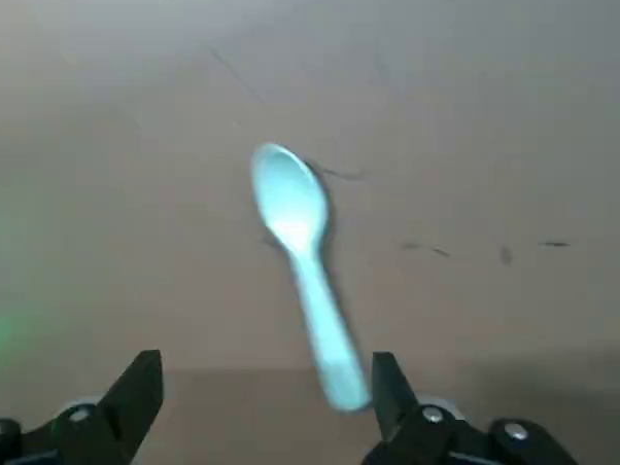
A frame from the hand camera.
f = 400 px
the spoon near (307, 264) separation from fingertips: 0.07 metres
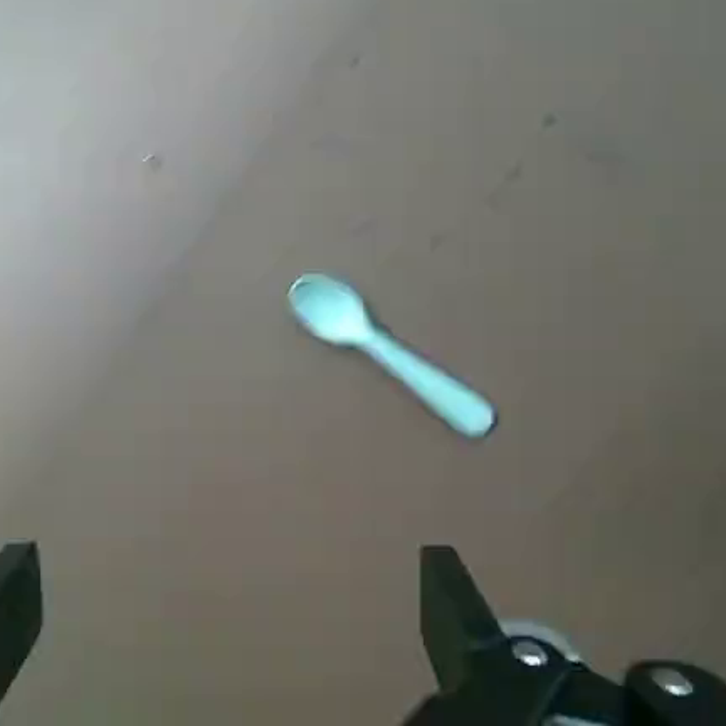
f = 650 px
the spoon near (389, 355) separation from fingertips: 0.28 metres
